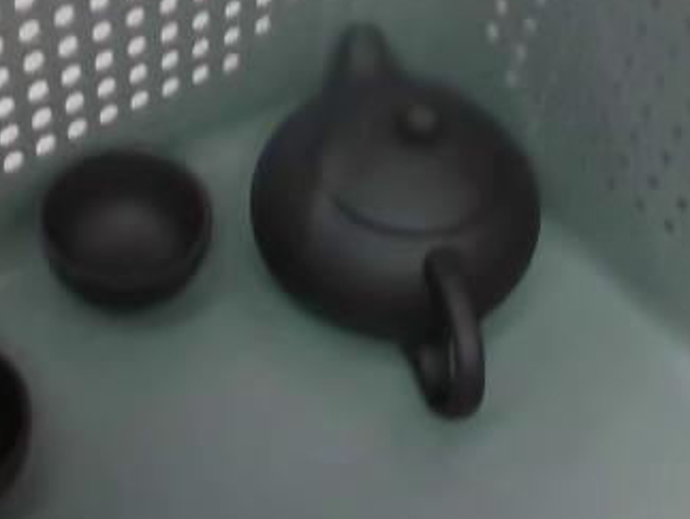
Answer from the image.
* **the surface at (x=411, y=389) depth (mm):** 362
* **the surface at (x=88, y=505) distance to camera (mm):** 332
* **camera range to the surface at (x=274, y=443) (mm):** 348
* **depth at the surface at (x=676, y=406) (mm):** 370
